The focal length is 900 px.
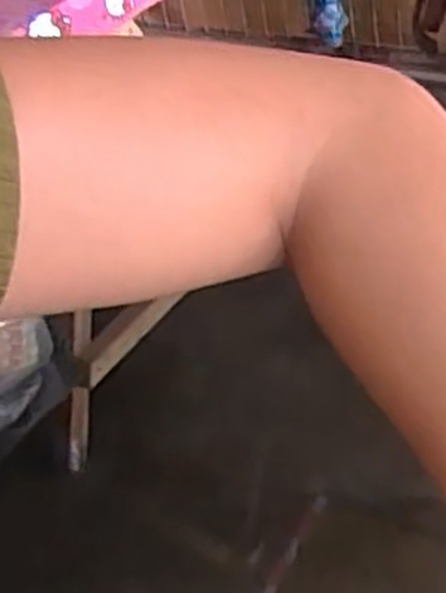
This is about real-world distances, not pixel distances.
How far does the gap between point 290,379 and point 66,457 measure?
0.454m

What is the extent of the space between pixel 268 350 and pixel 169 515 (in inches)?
14.04

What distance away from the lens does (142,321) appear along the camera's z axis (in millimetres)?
1678

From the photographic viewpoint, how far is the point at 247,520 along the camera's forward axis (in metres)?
1.654

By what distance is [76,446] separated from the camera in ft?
5.900

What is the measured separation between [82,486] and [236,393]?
0.332 meters

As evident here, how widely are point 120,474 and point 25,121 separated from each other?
1572 millimetres

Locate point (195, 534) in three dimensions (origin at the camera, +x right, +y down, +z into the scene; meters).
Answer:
(-0.044, 0.423, 1.654)

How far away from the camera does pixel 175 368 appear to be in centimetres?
183.4

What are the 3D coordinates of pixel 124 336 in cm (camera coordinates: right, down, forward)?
(-17.9, 7.2, 170.1)

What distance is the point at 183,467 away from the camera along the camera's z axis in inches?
68.42

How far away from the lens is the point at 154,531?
66.15 inches

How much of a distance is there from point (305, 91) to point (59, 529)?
5.004 ft

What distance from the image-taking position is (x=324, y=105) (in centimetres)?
27.6

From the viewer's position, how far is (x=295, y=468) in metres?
1.670

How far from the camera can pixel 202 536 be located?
1.655 m

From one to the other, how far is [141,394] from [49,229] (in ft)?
5.239

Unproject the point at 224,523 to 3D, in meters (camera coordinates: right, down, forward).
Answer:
(0.007, 0.408, 1.667)
